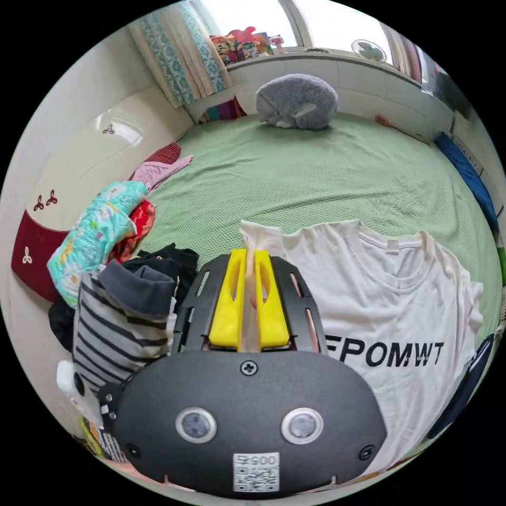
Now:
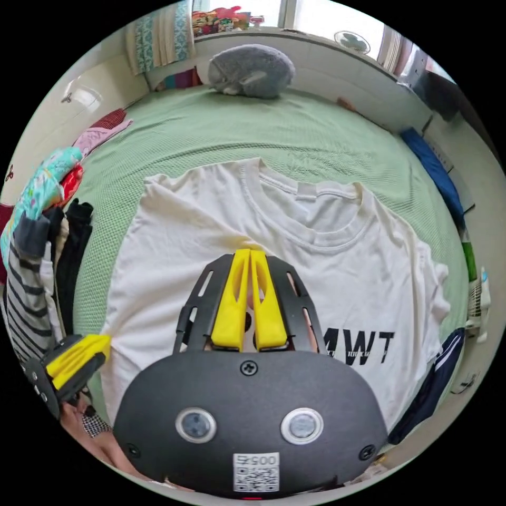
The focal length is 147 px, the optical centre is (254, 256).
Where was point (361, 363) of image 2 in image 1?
[424, 364]
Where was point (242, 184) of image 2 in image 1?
[349, 244]
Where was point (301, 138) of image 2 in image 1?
[370, 182]
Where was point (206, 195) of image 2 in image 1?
[323, 254]
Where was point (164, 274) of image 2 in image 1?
hidden
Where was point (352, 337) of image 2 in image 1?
[419, 347]
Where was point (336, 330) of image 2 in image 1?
[411, 344]
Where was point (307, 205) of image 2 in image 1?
[393, 258]
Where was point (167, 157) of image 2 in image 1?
[269, 209]
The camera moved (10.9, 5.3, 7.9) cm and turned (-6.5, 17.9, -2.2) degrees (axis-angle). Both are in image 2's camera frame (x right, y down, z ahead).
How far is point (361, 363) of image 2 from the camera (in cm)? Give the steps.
In image 1: (424, 364)
Lens distortion: too large to triangulate
Depth ≈ 11.5 cm
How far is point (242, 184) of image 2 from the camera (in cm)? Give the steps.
In image 1: (349, 244)
Lens distortion: too large to triangulate
Depth ≈ 18.7 cm
